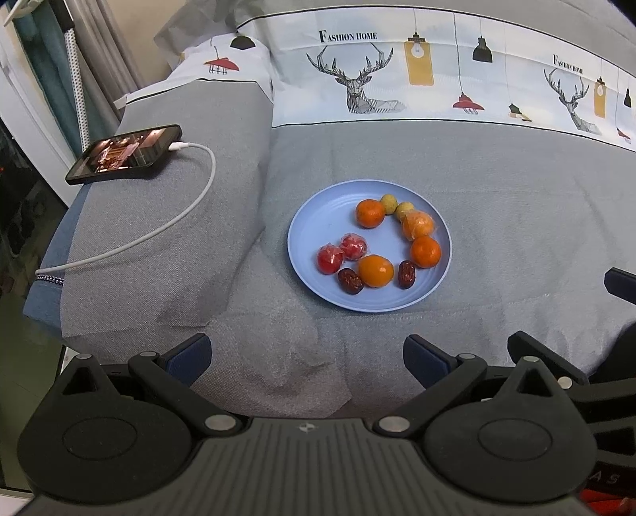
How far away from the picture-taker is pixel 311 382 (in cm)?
26.5

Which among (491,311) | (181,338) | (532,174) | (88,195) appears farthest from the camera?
(532,174)

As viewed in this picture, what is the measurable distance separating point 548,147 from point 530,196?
20.1 centimetres

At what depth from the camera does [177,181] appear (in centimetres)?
27.0

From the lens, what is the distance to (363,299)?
32.7 cm

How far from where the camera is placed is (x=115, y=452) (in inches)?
1.62

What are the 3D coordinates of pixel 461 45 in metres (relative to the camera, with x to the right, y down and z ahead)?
(0.349, -0.508, 0.472)

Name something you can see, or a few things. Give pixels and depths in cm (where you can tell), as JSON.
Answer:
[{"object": "phone", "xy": [125, 155], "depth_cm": 26.8}, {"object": "grey bedspread", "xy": [497, 222], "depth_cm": 36.3}, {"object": "printed pillow band", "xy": [398, 72]}, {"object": "blue plate", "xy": [314, 222], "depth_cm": 38.6}]

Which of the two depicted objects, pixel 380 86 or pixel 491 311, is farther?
pixel 380 86

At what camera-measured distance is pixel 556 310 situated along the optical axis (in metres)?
0.276

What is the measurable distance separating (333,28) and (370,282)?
55.7cm

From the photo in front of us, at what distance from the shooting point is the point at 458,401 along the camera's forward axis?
0.227ft

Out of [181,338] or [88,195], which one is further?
[88,195]

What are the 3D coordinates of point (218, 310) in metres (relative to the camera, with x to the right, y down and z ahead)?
(-0.085, 0.042, 0.263)

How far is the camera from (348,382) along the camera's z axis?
286 millimetres

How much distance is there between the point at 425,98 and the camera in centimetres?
54.4

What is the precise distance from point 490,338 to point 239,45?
0.699m

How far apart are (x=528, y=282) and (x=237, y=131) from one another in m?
0.429
